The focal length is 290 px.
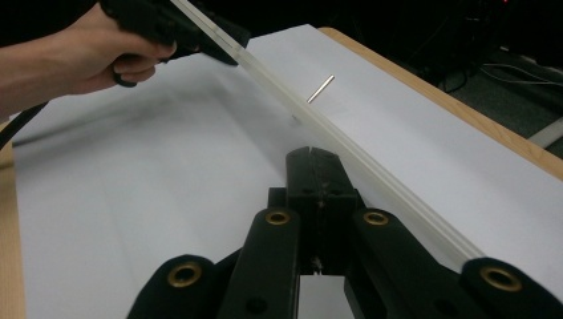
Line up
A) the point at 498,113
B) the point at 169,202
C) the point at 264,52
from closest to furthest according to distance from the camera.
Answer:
the point at 169,202, the point at 264,52, the point at 498,113

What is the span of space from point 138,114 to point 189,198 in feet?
0.522

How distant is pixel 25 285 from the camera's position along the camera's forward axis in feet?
0.765

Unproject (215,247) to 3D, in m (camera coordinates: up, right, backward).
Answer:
(-0.079, -0.058, -0.258)

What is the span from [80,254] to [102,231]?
0.024m

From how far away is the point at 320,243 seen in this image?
0.082 metres

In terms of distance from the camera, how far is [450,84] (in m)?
1.584

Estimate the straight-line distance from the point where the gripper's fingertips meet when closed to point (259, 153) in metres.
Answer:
0.227

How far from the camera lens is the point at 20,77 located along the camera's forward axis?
0.260m

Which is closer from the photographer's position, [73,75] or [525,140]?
[73,75]

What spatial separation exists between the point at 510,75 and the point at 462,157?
1786 mm

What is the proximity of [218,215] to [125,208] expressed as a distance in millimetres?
93

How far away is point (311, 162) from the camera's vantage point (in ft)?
0.342

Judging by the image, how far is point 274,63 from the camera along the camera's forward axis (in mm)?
473

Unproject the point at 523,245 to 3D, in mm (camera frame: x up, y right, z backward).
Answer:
(-80, 227, -268)

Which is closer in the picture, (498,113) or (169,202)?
(169,202)

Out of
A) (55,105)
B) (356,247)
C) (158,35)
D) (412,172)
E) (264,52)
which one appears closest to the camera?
(356,247)

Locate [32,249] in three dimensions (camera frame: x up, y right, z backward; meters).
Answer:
(-0.080, -0.220, -0.253)

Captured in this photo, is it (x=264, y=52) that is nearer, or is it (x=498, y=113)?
(x=264, y=52)

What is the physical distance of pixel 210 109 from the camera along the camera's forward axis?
387 mm

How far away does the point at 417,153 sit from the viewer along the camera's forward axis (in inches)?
13.53

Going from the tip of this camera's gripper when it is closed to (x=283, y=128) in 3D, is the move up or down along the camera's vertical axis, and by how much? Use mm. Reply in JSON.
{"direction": "up", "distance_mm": 46}

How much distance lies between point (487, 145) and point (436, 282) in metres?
0.382

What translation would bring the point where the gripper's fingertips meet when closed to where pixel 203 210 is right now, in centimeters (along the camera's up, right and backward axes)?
(-4.4, -8.5, -17.1)

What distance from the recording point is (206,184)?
30.5 cm

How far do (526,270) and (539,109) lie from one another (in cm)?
164.6

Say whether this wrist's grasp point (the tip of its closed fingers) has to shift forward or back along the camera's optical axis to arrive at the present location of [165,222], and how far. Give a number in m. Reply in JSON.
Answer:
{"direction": "forward", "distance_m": 0.162}
